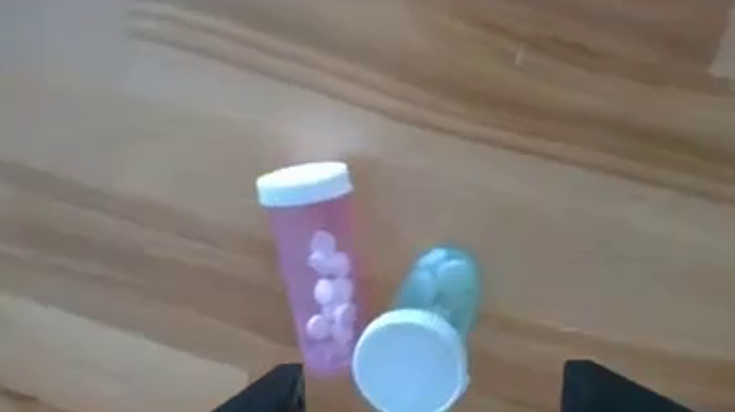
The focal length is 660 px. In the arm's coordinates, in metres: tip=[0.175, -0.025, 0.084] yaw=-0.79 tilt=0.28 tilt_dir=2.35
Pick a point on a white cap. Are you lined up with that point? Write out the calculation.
White cap: at (412, 352)
Spot straight below the gripper: (511, 229)
Offset right in the image ≈ -0.014 m
Offset up in the image ≈ -0.013 m
Image right, in the arm's axes = (cos(yaw), sin(yaw)) = (cos(-0.79), sin(-0.79)) = (0.704, -0.710)
Image up, in the arm's axes = (-sin(yaw), cos(yaw)) = (0.710, 0.704)
Move = offset right · image right + offset up · image up = -0.014 · (0.704, -0.710) + (-0.013) · (0.710, 0.704) = (-0.019, 0.001) m
New position = tip + move = (0.175, -0.025) + (-0.019, 0.001) = (0.156, -0.024) m
Length of the move = √((-0.019)² + 0.001²) = 0.019 m
Lined up (within 0.02 m)? 0.019 < 0.02, so yes
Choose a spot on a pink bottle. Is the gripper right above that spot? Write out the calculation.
Pink bottle: at (304, 191)
Spot straight below the gripper: (511, 229)
Offset right in the image ≈ -0.062 m
Offset up in the image ≈ 0.010 m
Image right, in the arm's axes = (cos(yaw), sin(yaw)) = (cos(-0.79), sin(-0.79)) = (0.704, -0.710)
Image up, in the arm's axes = (-sin(yaw), cos(yaw)) = (0.710, 0.704)
Move = offset right · image right + offset up · image up = -0.062 · (0.704, -0.710) + 0.010 · (0.710, 0.704) = (-0.037, 0.051) m
New position = tip + move = (0.175, -0.025) + (-0.037, 0.051) = (0.138, 0.026) m
Length of the move = √((-0.037)² + 0.051²) = 0.063 m
Lined up (within 0.02 m)? 0.063 ≥ 0.02, so no
